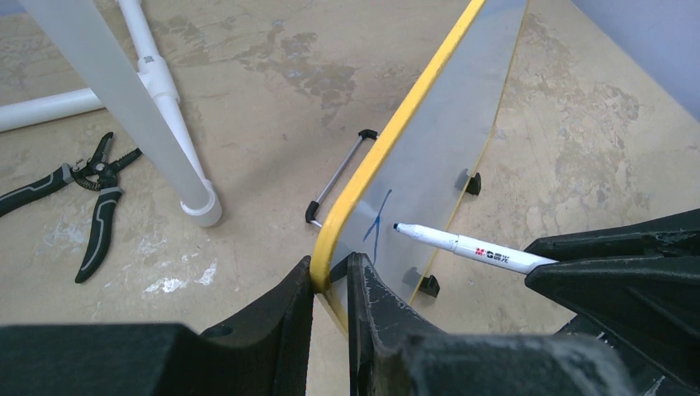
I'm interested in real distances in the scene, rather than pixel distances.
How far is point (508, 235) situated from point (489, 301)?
9.1cm

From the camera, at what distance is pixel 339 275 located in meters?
0.14

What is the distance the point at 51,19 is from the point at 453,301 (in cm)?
39.9

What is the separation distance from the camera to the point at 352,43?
21.39 inches

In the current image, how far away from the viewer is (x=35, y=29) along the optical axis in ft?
1.54

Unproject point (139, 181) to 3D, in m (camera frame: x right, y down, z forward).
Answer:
(-0.247, -0.023, 0.404)

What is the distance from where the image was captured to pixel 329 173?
0.45m

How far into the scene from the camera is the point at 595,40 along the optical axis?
2.099 feet

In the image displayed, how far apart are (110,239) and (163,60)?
0.23 metres

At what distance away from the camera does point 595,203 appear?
488 millimetres

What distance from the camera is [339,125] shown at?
0.48 meters

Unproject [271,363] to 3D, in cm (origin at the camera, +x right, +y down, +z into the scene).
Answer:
(-1.3, 2.5, 5.5)

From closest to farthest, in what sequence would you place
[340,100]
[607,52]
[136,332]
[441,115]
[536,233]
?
[136,332], [441,115], [536,233], [340,100], [607,52]

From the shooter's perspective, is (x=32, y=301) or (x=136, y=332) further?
(x=32, y=301)

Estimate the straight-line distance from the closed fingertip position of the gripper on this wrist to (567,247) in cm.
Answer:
10.5

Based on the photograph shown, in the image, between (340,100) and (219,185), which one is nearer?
(219,185)

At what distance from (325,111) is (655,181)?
1.633 feet

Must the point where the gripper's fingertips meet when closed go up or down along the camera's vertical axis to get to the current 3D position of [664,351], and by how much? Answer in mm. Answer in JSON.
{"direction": "down", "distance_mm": 38}

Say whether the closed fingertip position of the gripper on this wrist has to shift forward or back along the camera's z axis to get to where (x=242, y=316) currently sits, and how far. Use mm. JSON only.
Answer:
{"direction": "back", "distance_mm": 62}

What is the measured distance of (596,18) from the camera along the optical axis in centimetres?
70.2

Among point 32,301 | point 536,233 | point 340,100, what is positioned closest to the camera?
point 32,301

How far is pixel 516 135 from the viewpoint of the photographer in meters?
0.52

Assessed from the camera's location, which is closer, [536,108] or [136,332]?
[136,332]

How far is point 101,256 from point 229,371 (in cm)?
40.2

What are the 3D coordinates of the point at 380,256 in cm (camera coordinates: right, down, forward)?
(1.3, 2.8, 18.1)

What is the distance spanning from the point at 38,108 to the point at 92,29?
1.077 ft

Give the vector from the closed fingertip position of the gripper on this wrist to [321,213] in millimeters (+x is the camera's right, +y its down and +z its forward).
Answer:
(-33, -10, 274)
